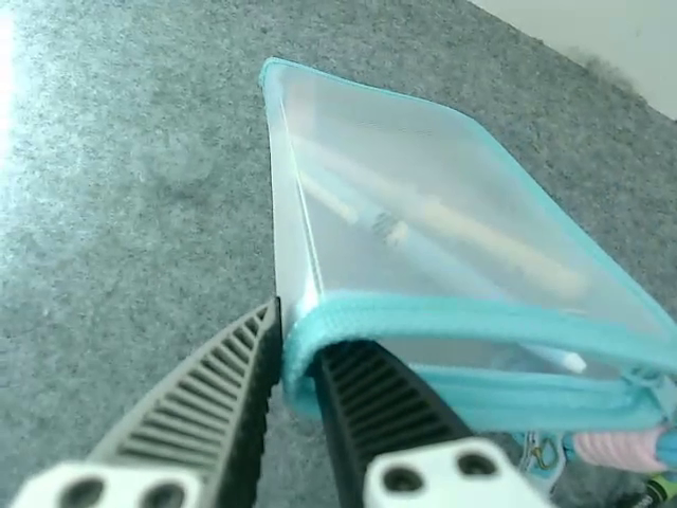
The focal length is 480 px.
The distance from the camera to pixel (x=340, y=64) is 26 centimeters.
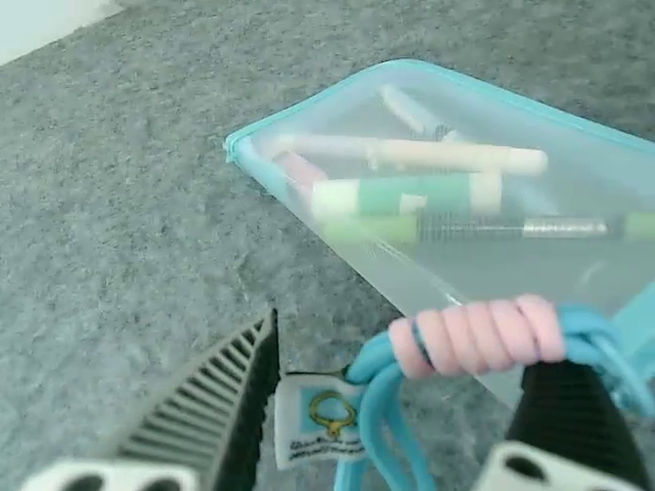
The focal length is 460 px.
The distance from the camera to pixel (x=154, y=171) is 24 centimeters.
